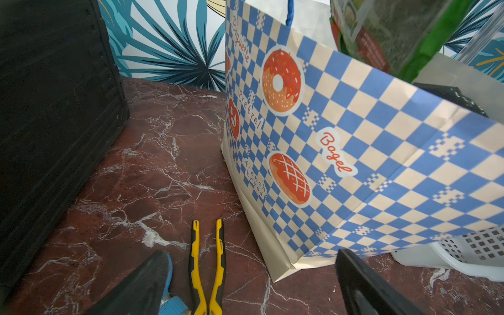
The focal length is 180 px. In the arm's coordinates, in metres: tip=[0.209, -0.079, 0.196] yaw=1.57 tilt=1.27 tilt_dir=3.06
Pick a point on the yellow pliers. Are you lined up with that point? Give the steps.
Yellow pliers: at (198, 289)
Spot straight below the gripper: (215, 306)
Error right in the image ≈ -0.024 m
Error up in the image ≈ 0.016 m
Image right, in the arm's axes = (cos(yaw), sin(yaw)) = (cos(1.57), sin(1.57)) = (0.001, 1.000)
Image up, in the arm's axes = (-sin(yaw), cos(yaw)) = (-1.000, 0.001)
Move = error right × image right + error up × image up = -0.024 × (0.001, 1.000) + 0.016 × (-1.000, 0.001) = (-0.016, -0.024) m
Goal = tip + move = (0.209, -0.079) + (-0.016, -0.024) = (0.193, -0.103) m
Distance to move = √((-0.016)² + (-0.024)²) = 0.029 m
Lined up (within 0.02 m)? 0.029 ≥ 0.02, so no
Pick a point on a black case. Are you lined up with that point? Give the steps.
Black case: at (63, 106)
Spot straight below the gripper: (215, 306)
Error right in the image ≈ -0.232 m
Error up in the image ≈ 0.173 m
Image right, in the arm's axes = (cos(yaw), sin(yaw)) = (cos(1.57), sin(1.57)) = (0.001, 1.000)
Image up, in the arm's axes = (-sin(yaw), cos(yaw)) = (-1.000, 0.001)
Move = error right × image right + error up × image up = -0.232 × (0.001, 1.000) + 0.173 × (-1.000, 0.001) = (-0.173, -0.232) m
Goal = tip + move = (0.209, -0.079) + (-0.173, -0.232) = (0.036, -0.311) m
Distance to move = √((-0.173)² + (-0.232)²) = 0.289 m
Lined up (within 0.02 m)? 0.289 ≥ 0.02, so no
